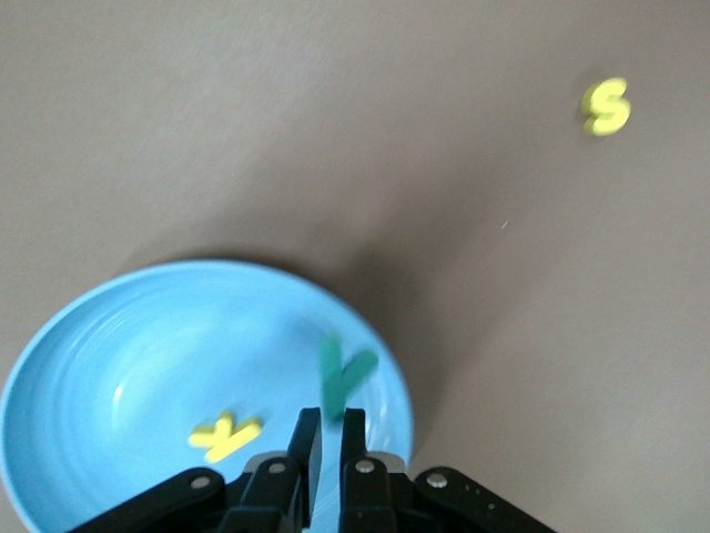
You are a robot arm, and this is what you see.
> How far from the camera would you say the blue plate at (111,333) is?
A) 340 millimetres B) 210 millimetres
B
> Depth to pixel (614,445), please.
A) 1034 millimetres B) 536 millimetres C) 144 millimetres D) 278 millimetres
D
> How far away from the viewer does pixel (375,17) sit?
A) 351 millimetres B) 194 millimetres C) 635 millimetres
B
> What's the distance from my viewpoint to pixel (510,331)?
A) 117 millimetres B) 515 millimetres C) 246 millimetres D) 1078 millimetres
C
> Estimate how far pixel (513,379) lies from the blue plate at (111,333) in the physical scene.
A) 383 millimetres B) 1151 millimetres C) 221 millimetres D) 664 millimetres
C
